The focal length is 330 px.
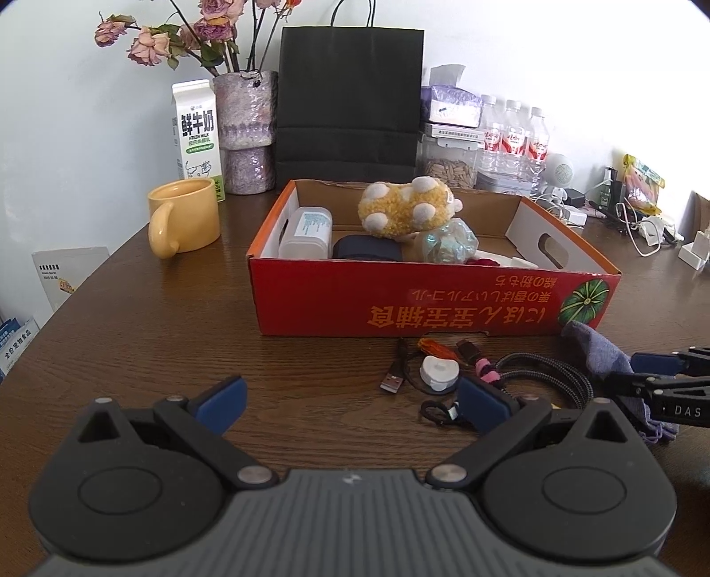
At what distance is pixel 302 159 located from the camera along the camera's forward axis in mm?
563

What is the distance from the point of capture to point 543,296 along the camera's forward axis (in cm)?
24.2

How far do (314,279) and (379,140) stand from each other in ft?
1.364

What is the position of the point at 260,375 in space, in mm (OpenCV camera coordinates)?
(-66, 57, 227)

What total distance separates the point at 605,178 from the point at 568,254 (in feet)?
1.897

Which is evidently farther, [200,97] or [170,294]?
[200,97]

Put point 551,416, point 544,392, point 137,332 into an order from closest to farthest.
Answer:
point 551,416 < point 544,392 < point 137,332

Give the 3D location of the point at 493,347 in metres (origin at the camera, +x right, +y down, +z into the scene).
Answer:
(0.117, 0.043, 0.258)

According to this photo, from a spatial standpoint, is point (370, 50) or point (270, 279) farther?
point (370, 50)

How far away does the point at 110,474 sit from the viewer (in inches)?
1.86

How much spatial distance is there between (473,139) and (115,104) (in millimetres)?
811

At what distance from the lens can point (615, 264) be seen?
42.4cm

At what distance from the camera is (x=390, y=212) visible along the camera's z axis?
32.8cm

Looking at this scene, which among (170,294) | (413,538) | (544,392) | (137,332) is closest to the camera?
(413,538)

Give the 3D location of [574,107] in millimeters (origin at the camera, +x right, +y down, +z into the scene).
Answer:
(536, -456, 568)

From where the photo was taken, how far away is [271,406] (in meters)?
0.205

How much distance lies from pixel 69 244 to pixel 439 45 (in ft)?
3.736

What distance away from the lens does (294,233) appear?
272 millimetres

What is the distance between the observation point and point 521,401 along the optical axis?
9.5 centimetres

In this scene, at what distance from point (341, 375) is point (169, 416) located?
16.1 cm

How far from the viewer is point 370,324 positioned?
254mm

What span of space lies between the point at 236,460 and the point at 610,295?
12.93 inches

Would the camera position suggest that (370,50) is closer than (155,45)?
No
